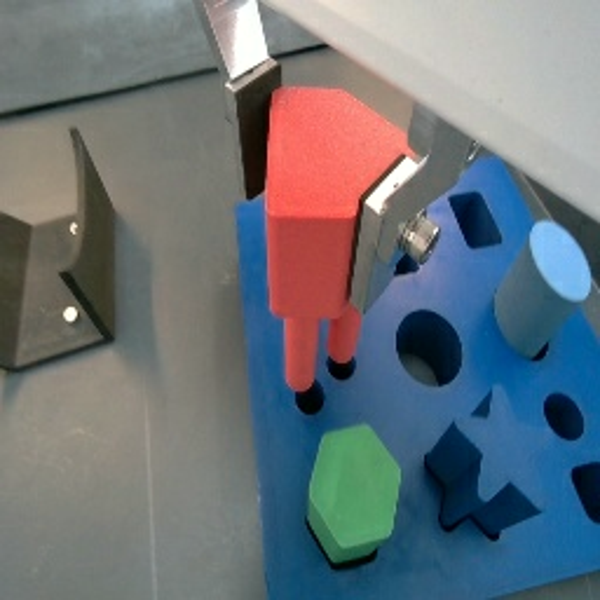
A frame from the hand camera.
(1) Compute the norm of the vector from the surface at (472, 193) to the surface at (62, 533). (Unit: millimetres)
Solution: 358 mm
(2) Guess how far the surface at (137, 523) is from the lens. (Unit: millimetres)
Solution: 245 mm
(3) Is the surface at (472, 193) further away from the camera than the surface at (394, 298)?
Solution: yes
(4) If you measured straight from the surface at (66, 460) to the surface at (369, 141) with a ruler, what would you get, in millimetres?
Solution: 269 mm
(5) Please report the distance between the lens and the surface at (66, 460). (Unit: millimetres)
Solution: 264 mm
